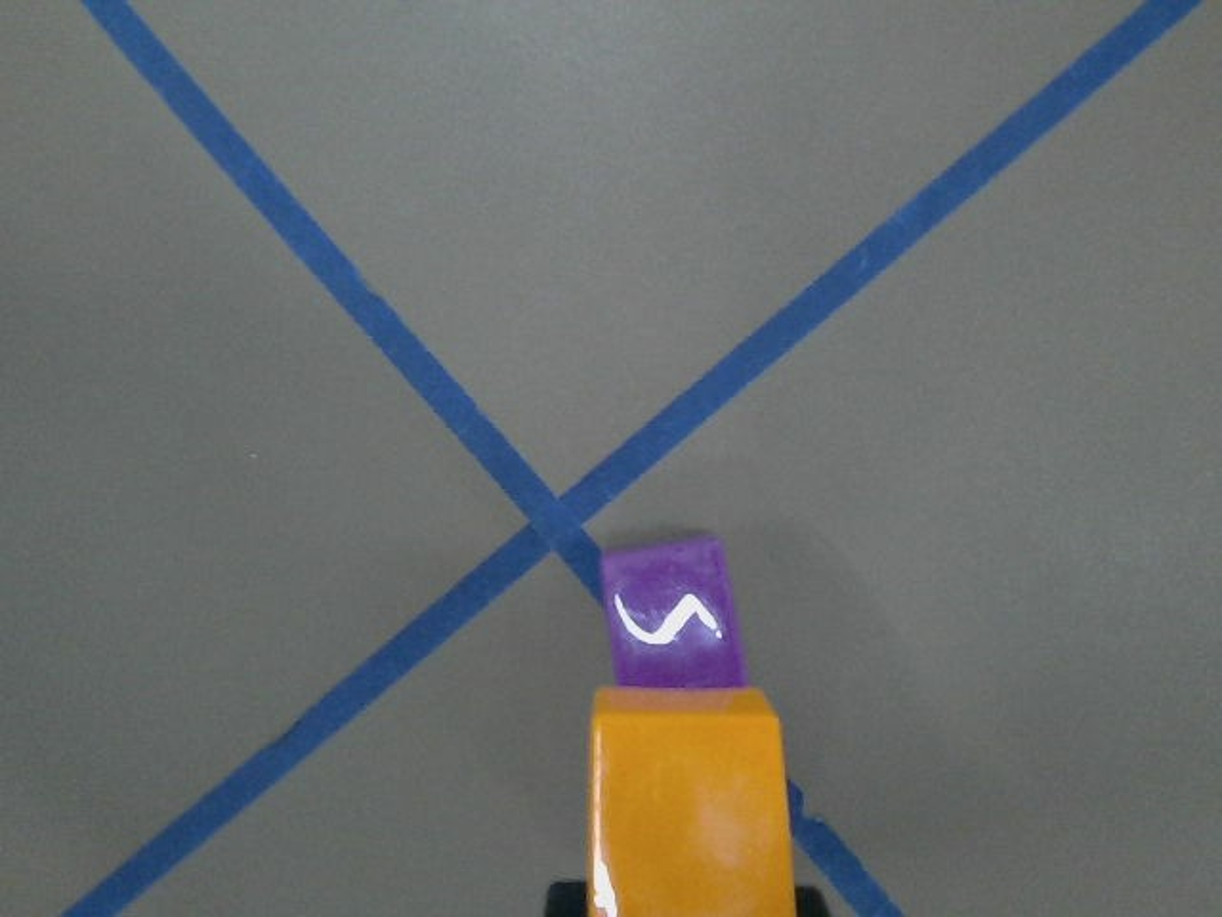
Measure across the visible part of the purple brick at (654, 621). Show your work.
Actual size: about 3.0 cm
Edge pixels: (610, 629), (733, 608)
Size in the image = sqrt((733 - 610)^2 + (629 - 608)^2) = 125 px
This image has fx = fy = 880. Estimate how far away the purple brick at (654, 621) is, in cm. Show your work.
Depth = focal length * actual size / size in the image = 880 * 3.0 / 125 = 21.1 cm
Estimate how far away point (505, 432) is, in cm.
24.2
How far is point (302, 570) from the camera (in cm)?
24.4
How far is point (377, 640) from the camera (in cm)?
24.4
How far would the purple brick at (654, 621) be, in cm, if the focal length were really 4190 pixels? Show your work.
Depth = focal length * actual size / size in the image = 4190 * 3.0 / 125 = 100.6 cm
